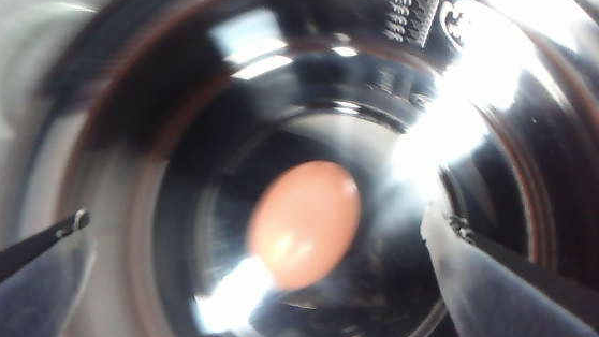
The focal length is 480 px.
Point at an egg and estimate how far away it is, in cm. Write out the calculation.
Pixel: (304, 219)
Edges: (264, 264), (351, 176)
Apparent span = sqrt((351 - 264)^2 + (264 - 176)^2) = 124 px
True span: about 5.4 cm
Depth = focal length * true span / apparent span = 480 * 5.4 / 124 = 20.9 cm
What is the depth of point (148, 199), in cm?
23.6
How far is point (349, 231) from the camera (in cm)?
20.9
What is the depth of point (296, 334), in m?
0.244
